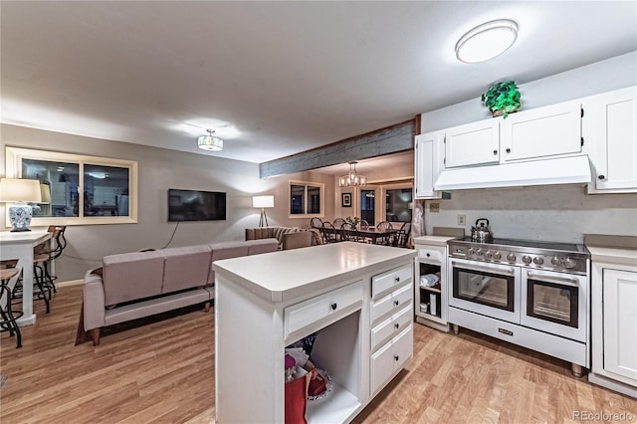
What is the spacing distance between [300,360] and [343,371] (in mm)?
298

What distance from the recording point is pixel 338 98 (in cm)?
262

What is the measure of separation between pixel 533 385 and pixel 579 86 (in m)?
2.38

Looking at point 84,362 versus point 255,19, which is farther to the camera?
point 84,362

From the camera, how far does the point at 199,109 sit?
2920 mm

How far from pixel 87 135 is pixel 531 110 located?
19.4 feet

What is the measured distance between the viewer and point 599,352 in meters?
1.70

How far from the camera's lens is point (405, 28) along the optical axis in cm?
158

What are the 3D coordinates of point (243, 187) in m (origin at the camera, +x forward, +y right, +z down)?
(6.07, -1.85, -0.60)

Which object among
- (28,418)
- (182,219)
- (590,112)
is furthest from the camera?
(182,219)

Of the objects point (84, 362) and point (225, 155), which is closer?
point (84, 362)

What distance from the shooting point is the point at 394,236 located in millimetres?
5883

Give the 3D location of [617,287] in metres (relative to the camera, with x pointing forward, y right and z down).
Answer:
(1.63, 1.98, 0.50)

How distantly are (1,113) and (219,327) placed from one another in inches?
168

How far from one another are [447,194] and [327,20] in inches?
84.6

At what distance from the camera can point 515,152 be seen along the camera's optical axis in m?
2.14

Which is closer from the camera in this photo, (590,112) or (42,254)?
(590,112)

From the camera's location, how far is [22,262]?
8.39 ft

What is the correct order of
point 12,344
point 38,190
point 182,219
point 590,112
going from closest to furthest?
point 590,112, point 12,344, point 38,190, point 182,219

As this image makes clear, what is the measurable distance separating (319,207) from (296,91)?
575 cm

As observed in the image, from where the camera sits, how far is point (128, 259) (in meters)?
2.26

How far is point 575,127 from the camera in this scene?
1.88 metres

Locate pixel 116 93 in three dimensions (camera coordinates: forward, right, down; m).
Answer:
(2.49, -2.04, -1.20)
